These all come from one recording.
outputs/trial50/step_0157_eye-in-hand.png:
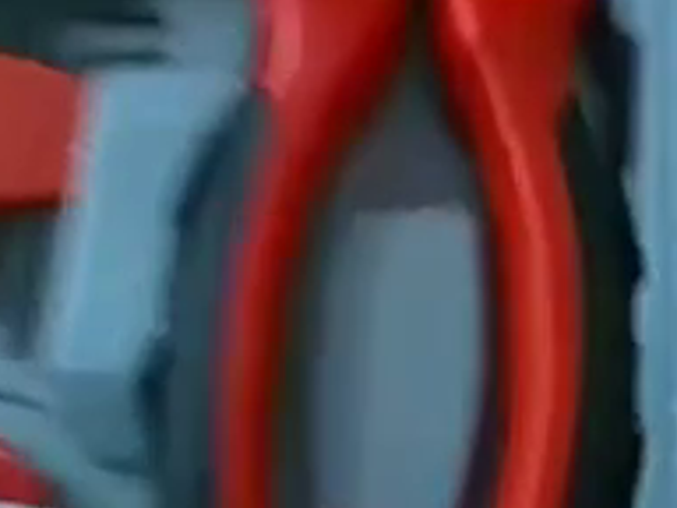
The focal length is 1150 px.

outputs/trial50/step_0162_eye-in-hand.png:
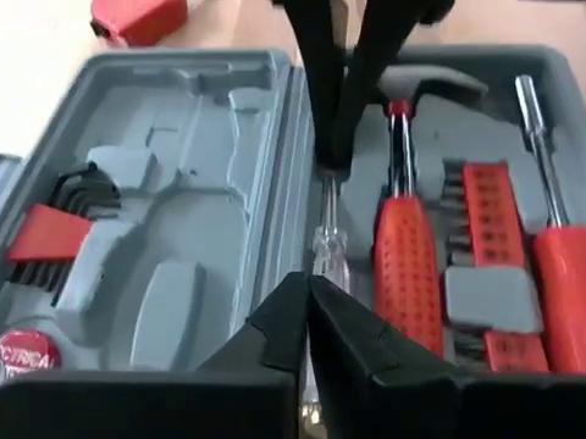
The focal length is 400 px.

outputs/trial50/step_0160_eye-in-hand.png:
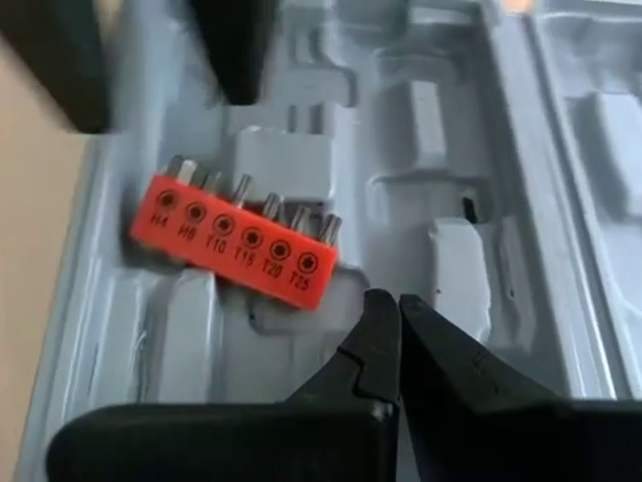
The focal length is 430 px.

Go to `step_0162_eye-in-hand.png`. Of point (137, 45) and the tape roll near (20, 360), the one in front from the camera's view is the tape roll near (20, 360).
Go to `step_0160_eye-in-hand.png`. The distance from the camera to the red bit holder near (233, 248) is 4.6 inches.
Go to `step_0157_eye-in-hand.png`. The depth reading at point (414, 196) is 6.4 inches.
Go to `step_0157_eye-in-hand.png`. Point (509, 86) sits 6.3 inches from the camera.
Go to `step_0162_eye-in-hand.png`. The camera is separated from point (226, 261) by 6.8 inches.
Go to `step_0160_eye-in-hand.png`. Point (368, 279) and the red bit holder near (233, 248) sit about 1.5 inches from each other.
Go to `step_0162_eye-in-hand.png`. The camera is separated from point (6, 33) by 11.7 inches.
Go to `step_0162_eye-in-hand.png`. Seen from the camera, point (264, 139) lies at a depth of 7.6 inches.
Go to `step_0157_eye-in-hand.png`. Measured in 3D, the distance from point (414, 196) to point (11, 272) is 2.3 inches.
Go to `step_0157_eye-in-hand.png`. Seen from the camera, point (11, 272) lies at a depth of 6.5 inches.
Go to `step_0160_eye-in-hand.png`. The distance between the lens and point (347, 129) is 5.5 inches.
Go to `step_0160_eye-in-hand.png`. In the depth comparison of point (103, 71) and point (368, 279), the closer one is point (103, 71).
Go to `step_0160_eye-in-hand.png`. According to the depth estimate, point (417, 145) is 5.3 inches from the camera.
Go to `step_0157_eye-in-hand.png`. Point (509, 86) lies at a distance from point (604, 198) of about 0.8 inches.
